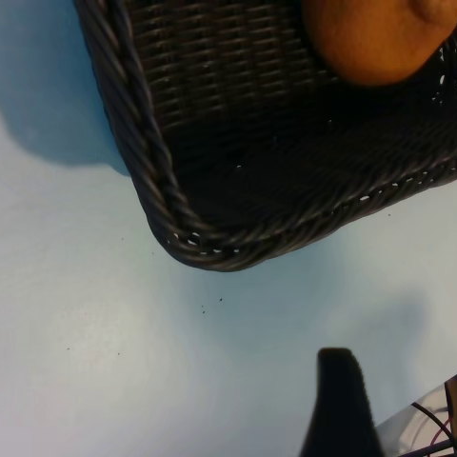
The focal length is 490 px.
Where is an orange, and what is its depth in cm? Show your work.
Location: (374, 44)
Edge pixels: (312, 43), (442, 43)
Span in the image = 442 - 312 = 130 px
True span ≈ 5.9 cm
Depth = focal length * true span / span in the image = 490 * 5.9 / 130 = 22.2 cm
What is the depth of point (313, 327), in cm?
28.3
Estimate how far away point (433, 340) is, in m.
0.328
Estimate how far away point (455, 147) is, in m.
0.211
